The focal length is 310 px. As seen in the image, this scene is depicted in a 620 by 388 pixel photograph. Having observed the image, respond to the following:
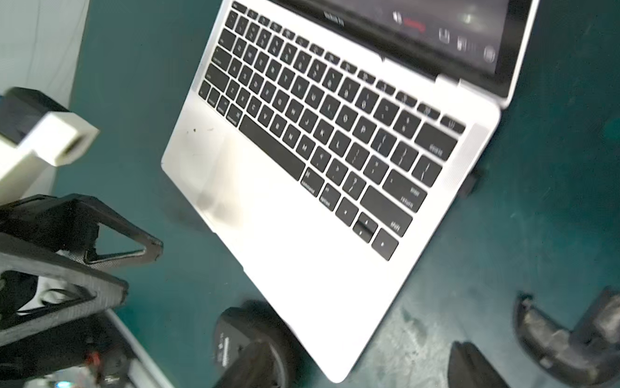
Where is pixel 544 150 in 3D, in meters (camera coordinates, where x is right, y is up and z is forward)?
(0.140, 0.024, 0.170)

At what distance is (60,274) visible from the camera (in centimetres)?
22.4

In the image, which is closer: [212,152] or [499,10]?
[499,10]

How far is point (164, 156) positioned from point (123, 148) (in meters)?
0.11

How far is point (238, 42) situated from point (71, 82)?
0.44 metres

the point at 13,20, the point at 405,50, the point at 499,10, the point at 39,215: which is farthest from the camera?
the point at 13,20

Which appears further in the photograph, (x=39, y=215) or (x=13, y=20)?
(x=13, y=20)

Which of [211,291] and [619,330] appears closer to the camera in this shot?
[619,330]

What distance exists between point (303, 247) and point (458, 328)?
0.13 meters

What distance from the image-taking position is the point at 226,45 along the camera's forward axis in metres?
0.34

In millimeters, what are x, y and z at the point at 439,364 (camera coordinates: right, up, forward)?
(85, -103, 199)

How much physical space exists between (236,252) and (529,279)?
24.4 centimetres

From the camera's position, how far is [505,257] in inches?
7.04

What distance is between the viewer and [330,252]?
0.25 meters

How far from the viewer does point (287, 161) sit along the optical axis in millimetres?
282

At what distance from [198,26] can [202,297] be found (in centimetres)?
28.6

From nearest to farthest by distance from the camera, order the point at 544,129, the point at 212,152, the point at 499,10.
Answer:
the point at 499,10, the point at 544,129, the point at 212,152

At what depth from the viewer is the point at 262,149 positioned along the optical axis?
0.989 feet

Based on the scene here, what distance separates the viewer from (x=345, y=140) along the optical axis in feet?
0.81

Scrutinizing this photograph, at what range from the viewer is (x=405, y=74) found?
21.9 centimetres

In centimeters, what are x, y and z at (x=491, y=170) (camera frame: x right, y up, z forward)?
(11.6, 1.4, 18.7)

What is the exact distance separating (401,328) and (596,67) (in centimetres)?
19.2

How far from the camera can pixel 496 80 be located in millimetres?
170
